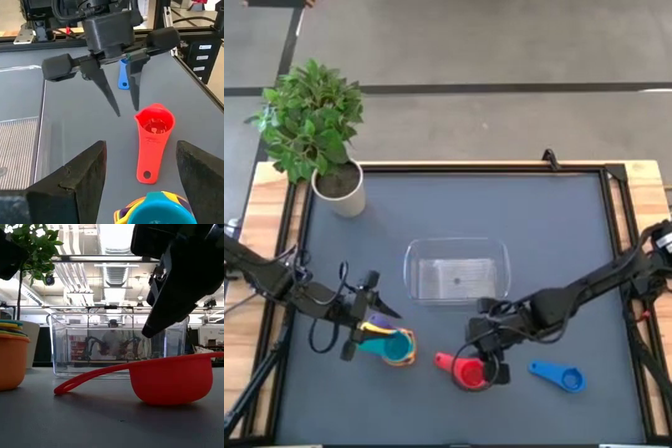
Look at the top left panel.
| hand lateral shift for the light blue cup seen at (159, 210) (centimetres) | 2 to the right |
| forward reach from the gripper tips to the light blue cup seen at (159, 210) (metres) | 0.05 |
